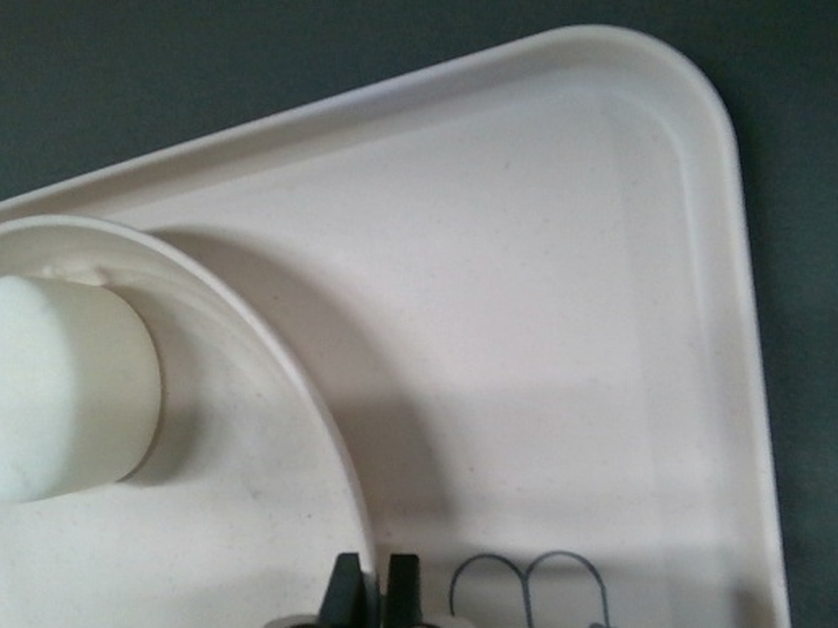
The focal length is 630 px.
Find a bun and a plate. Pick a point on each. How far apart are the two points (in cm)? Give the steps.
Bun: at (60, 385), depth ≈ 15.6 cm
Plate: at (125, 604), depth ≈ 20.0 cm
Offset in the image plane ≈ 7.1 cm
Depth offset = 20.0 − 15.6 = 4.4 cm
Total distance = √(offset in the image plane² + depth offset²) = √(7.1² + 4.4²) = 8.4 cm
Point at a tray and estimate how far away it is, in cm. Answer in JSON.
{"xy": [562, 312], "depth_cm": 15.1}
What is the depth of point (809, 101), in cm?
13.0
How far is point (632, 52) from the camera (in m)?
0.137
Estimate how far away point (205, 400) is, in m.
0.183
